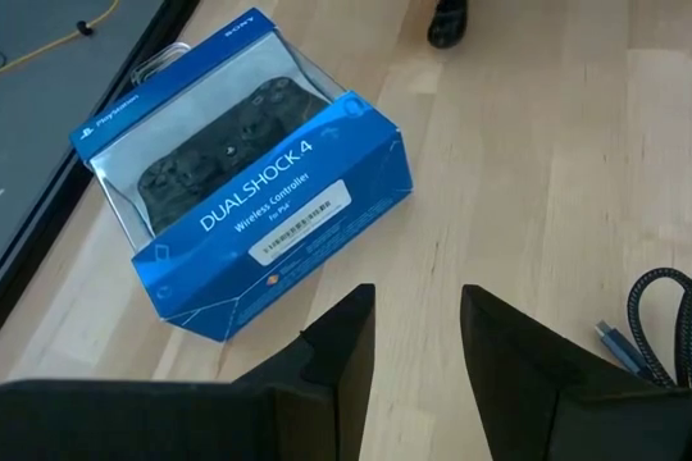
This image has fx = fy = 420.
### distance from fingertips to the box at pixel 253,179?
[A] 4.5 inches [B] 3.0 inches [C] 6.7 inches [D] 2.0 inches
[C]

